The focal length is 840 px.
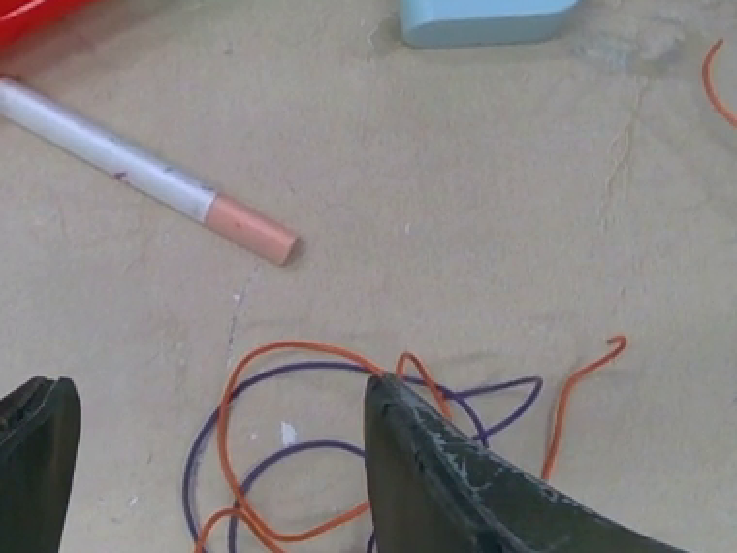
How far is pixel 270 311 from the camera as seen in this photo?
28.0 centimetres

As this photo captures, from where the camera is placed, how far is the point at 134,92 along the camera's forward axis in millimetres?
289

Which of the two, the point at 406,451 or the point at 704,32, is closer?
the point at 406,451

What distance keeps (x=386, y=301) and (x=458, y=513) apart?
0.201m

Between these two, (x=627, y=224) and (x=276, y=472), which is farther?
(x=627, y=224)

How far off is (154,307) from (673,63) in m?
0.213

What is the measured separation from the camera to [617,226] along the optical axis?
1.010 feet

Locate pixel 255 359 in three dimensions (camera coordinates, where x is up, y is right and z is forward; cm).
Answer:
(-2.8, -3.8, 27.5)

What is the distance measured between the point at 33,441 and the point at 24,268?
173 mm

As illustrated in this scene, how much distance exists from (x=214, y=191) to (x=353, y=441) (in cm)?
9.4

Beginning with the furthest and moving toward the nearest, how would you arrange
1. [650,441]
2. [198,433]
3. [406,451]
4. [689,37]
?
[689,37] → [650,441] → [198,433] → [406,451]

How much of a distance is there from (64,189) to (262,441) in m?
0.109

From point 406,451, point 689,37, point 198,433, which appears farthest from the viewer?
point 689,37

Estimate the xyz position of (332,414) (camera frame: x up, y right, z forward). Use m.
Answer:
(-0.045, -0.013, 0.276)

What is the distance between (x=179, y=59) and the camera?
0.966 feet

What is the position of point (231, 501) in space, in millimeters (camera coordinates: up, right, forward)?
(-72, -44, 264)

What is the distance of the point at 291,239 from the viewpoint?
276 mm

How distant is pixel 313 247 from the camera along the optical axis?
0.287 meters

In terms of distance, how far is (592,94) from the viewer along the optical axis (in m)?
0.318

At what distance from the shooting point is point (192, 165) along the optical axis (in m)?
0.287

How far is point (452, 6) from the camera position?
11.50 inches

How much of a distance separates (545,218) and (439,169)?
0.041 meters

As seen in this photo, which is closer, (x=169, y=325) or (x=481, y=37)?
(x=169, y=325)
